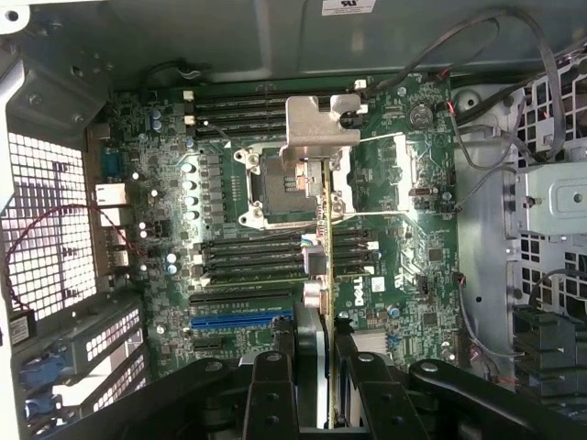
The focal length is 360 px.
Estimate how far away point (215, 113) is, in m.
0.311
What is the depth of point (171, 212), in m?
0.317
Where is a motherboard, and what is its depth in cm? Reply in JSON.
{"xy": [225, 224], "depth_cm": 31.8}
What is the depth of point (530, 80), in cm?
31.8
